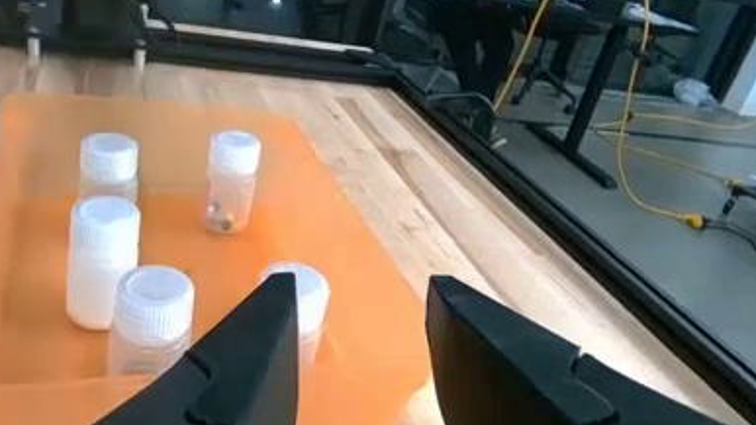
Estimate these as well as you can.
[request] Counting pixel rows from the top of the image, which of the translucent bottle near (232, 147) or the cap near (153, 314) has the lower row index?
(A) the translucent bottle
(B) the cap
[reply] A
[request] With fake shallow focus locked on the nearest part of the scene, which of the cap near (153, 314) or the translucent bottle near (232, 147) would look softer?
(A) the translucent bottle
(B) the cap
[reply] A
